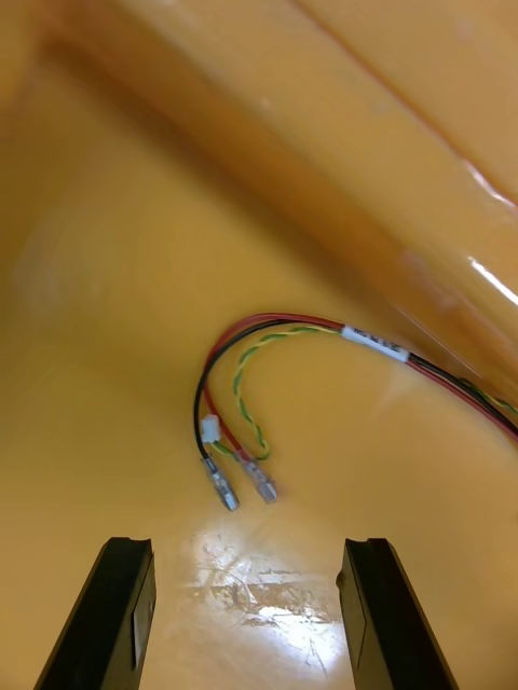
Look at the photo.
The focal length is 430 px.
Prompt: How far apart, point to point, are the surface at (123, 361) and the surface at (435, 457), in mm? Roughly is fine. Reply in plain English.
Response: I get 115 millimetres.

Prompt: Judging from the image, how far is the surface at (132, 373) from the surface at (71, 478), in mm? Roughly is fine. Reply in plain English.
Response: Around 49 millimetres, point to point.

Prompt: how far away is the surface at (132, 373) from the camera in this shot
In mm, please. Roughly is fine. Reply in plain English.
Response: 146 millimetres, roughly.

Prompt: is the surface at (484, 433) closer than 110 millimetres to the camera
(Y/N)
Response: N

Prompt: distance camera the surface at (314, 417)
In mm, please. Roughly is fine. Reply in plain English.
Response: The surface at (314, 417) sits about 149 millimetres away.

